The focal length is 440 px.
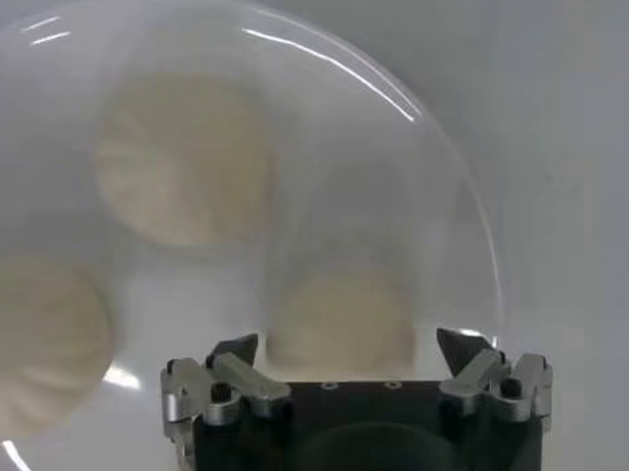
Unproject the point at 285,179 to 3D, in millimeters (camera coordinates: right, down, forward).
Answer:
(-15, -29, 228)

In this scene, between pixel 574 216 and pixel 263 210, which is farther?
pixel 574 216

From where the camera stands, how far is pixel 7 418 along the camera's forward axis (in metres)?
0.210

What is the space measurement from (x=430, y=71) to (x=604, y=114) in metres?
0.117

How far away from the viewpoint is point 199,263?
0.741ft

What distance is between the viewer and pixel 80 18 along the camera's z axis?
0.642 feet

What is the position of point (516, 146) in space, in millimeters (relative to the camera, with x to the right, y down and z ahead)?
(120, -53, 258)

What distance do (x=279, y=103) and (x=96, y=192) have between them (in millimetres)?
99

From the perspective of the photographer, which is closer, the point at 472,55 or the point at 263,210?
the point at 263,210

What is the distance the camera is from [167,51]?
8.18 inches

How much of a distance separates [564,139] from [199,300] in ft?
0.765

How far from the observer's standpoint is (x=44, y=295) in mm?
210

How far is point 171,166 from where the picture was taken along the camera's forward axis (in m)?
0.219

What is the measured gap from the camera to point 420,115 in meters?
0.221

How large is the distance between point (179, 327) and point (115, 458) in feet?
0.242

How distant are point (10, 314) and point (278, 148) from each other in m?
0.148

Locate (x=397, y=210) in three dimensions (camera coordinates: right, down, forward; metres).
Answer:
(0.044, -0.013, 0.233)

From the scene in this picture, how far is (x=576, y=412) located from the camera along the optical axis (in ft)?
0.890

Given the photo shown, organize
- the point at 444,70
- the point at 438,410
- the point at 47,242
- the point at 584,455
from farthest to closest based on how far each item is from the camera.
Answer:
1. the point at 584,455
2. the point at 444,70
3. the point at 47,242
4. the point at 438,410

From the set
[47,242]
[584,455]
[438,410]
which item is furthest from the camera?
[584,455]

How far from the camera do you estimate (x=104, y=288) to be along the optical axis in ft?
0.719

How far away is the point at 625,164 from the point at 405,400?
0.744ft
